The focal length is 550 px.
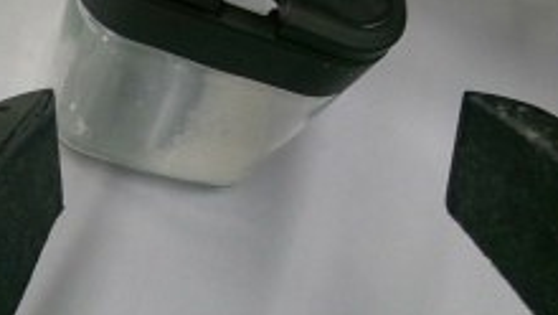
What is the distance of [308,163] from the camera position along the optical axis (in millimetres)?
208

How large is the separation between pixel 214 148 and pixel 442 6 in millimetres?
171

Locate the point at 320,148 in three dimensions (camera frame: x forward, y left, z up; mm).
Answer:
(214, -15, 4)

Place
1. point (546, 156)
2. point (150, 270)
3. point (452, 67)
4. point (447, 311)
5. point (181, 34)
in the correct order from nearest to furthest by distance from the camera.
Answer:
point (546, 156)
point (181, 34)
point (150, 270)
point (447, 311)
point (452, 67)

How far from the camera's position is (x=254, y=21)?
0.12 m

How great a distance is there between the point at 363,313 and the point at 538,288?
11.1 centimetres

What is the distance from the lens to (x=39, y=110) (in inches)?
3.45

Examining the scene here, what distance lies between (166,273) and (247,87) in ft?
0.22

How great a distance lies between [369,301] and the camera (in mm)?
198

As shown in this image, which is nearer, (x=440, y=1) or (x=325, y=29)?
(x=325, y=29)

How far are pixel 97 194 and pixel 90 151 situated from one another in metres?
0.01

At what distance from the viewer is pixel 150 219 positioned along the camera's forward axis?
172mm

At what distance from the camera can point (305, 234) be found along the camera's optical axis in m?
0.20

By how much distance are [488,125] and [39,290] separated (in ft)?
0.40

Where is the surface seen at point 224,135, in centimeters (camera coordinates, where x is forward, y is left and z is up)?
(15.4, 1.6, 0.6)

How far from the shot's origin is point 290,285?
186 mm

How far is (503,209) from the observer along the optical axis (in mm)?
97

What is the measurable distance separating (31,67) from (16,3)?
1.02 inches

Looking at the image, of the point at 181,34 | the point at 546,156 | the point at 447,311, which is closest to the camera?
the point at 546,156

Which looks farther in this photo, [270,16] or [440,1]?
[440,1]

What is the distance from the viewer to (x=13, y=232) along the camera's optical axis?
0.08 m

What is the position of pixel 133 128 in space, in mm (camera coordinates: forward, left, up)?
(151, 41, 8)

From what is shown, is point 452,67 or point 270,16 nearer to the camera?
point 270,16
